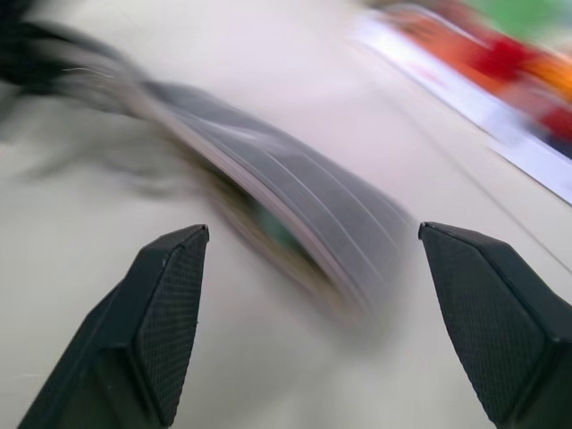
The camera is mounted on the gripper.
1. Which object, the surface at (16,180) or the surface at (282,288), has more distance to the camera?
the surface at (16,180)
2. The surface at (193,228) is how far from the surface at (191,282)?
19 mm
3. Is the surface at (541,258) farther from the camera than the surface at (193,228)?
yes
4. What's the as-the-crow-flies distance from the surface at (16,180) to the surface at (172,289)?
188 mm
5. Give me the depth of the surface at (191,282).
85 mm
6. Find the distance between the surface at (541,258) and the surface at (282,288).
198 mm
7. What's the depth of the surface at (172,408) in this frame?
70 mm
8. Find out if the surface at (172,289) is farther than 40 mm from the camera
yes
